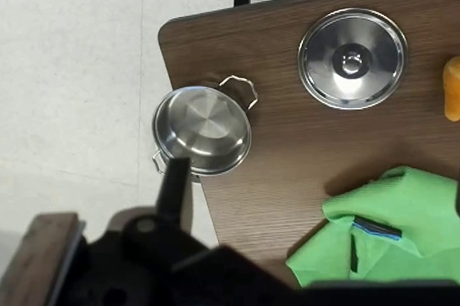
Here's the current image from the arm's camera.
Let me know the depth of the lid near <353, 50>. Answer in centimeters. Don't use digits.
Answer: Forty-five centimetres
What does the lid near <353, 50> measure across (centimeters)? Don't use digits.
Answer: Ten centimetres
